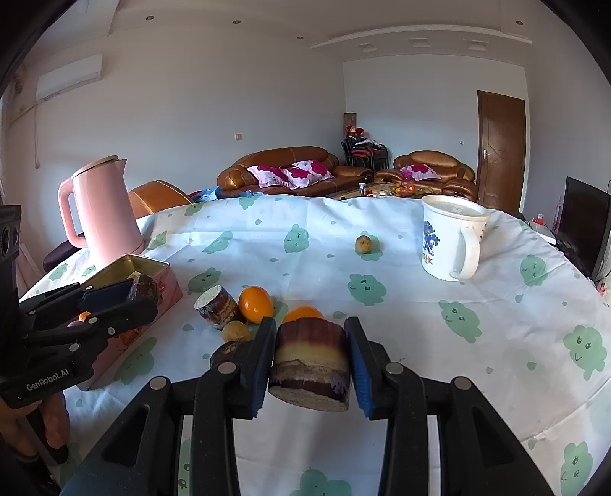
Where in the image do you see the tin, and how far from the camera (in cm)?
[153, 267], 28.9 cm

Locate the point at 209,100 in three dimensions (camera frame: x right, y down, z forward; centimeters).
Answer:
(-119.8, -196.4, 215.3)

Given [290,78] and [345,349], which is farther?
[290,78]

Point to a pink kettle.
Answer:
(101,218)

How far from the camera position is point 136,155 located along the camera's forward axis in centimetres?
178.2

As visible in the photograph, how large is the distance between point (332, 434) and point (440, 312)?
17.2 cm

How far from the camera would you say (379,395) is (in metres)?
0.07

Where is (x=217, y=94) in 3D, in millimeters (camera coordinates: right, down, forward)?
(-1121, -2094, 2189)

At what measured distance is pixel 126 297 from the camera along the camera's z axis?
14.8cm

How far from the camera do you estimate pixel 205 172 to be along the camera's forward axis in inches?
97.62

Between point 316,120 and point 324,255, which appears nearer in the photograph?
point 324,255

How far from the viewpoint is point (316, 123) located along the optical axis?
3.54 m

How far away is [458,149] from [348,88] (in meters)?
2.44

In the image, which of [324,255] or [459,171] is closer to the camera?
[324,255]

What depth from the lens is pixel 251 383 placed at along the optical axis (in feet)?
0.24

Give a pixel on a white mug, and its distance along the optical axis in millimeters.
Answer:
(450, 240), 245 millimeters

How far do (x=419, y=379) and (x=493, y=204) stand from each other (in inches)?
173.03

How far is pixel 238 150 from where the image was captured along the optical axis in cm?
271.2

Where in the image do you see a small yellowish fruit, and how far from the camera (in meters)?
(235, 330), 0.199 meters

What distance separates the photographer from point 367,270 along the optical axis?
0.31m

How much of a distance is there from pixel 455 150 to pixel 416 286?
13.493 ft
